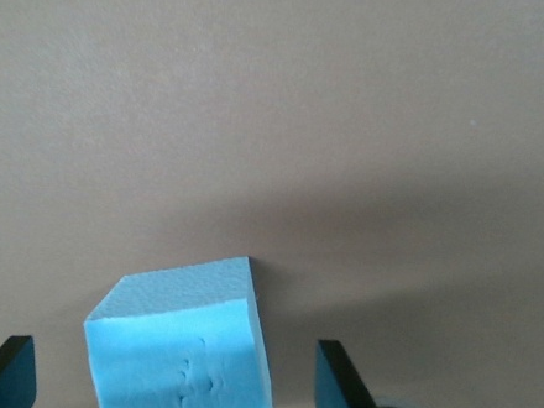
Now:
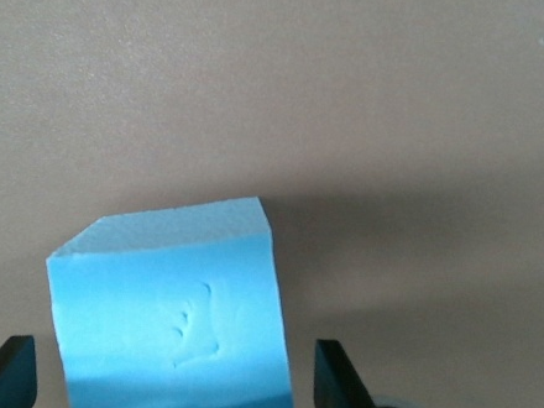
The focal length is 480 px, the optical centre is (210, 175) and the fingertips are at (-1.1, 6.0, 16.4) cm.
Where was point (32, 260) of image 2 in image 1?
[73, 304]
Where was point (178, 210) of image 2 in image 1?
[184, 270]
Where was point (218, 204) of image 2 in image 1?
[215, 264]
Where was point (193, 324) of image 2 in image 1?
[193, 368]
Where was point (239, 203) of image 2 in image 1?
[231, 263]
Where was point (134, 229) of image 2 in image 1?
[148, 291]
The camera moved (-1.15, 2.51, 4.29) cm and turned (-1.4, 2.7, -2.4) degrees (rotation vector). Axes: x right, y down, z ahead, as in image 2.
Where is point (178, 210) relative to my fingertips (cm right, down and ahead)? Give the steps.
Same point in image 1: (184, 270)
Lens distortion: small
Without the rotation = (184, 270) rotated by (1.4, -2.7, 2.4) degrees = (158, 257)
Shift in y = 257 - 210 = 47 px
Pixels from centre = 257 - 175 = 82 px
Depth = (focal length * move down - pixels from centre * move ahead) / shift = (480 * 2.51 - 82 * 4.29) / 47 = (1204.8 - 351.78) / 47 = 853.02 / 47 = 18.1 cm
Right of the camera = (x - centre x) * depth / focal length = (178 - 210) * 18.1 / 480 = -1.2 cm
Down from the camera = (y - centre y) * depth / focal length = (210 - 175) * 18.1 / 480 = 1.3 cm
From the fingertips = (right, down, depth) - fingertips = (-1.2, 1.3, 18.1) - (-1.1, 6.0, 16.4) = (-0.1, -4.7, 1.7) cm
Between the fingers? no
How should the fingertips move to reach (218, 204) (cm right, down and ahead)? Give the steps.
Same point in image 1: (215, 264)
Lens distortion: small
Without the rotation = (215, 264) rotated by (1.4, -2.7, 2.4) degrees = (189, 252)
Shift in y = 252 - 204 = 48 px
Pixels from centre = 252 - 175 = 77 px
Depth = (focal length * move down - pixels from centre * move ahead) / shift = (480 * 2.51 - 77 * 4.29) / 48 = (1204.8 - 330.33) / 48 = 874.47 / 48 = 18.2 cm
Right of the camera = (x - centre x) * depth / focal length = (218 - 210) * 18.2 / 480 = 0.3 cm
Down from the camera = (y - centre y) * depth / focal length = (204 - 175) * 18.2 / 480 = 1.1 cm
From the fingertips = (right, down, depth) - fingertips = (0.3, 1.1, 18.2) - (-1.1, 6.0, 16.4) = (1.4, -4.9, 1.8) cm
Between the fingers? no
